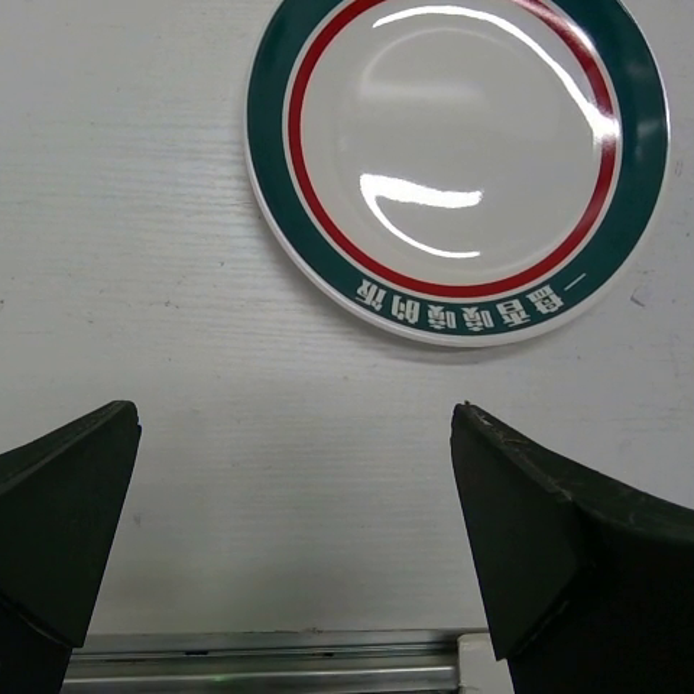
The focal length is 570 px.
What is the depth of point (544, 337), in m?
0.244
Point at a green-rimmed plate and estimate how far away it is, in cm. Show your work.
Location: (456, 159)
Opposite edges: (252, 173), (664, 173)
Span in pixels = 664 - 252 = 412 px
True span ~ 17.5 cm
Distance = focal length * true span / span in pixels = 570 * 17.5 / 412 = 24.2 cm
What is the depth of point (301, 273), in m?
0.238
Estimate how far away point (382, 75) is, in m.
0.243
